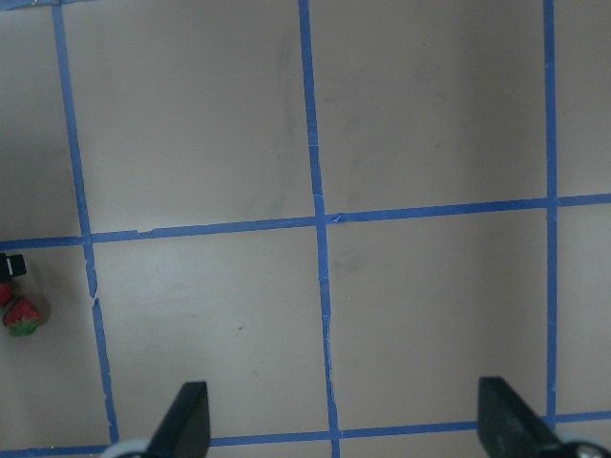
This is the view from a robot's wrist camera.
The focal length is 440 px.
Prompt: Quick one: depth of point 183,288? Report lengths in millimeters. Roughly is fine.
Response: 467 millimeters

Prompt: At what distance from the camera does point 520,345 appear? Report lengths in millimeters. Roughly is fine.
Response: 472 millimeters

Prompt: Could you check if point 588,253 is closer to the camera than 200 millimeters? (yes/no)
Response: no

Prompt: What is the depth value of point 540,18? Report lengths in millimeters. Roughly is fine.
Response: 427 millimeters

Prompt: Quick one: depth of point 332,296? Report lengths in millimeters. Roughly is fine.
Response: 467 millimeters

Prompt: Give the depth of point 509,281 relative to the camera. Report lengths in millimeters. Roughly is fine.
Response: 463 millimeters

Prompt: Tell me if point 401,175 is beyond 1000 millimeters from the camera. (yes/no)
Response: no

Prompt: Tell me the distance between point 509,281 and point 540,18. Report lengths in millimeters. Roughly is fine.
Response: 262 millimeters

